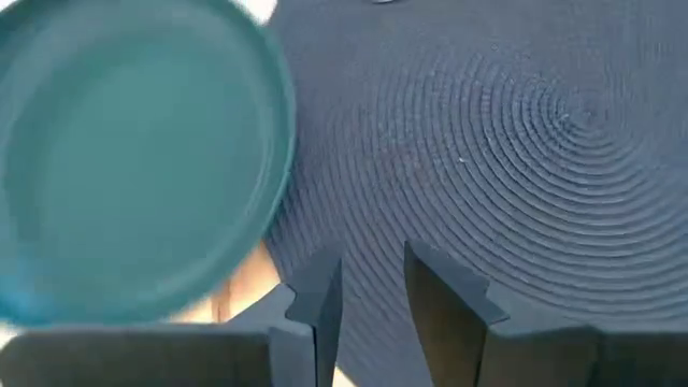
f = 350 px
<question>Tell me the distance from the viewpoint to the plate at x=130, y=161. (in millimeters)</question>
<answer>About 200 mm.</answer>
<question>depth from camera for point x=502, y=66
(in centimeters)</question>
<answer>Estimated at 18 cm.</answer>
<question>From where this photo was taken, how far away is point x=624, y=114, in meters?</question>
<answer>It's 0.17 m away.</answer>
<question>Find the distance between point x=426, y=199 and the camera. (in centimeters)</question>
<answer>Around 18 cm.</answer>
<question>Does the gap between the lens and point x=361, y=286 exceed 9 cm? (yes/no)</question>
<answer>yes</answer>
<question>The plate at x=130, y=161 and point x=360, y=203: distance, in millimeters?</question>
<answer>Close to 135 mm.</answer>
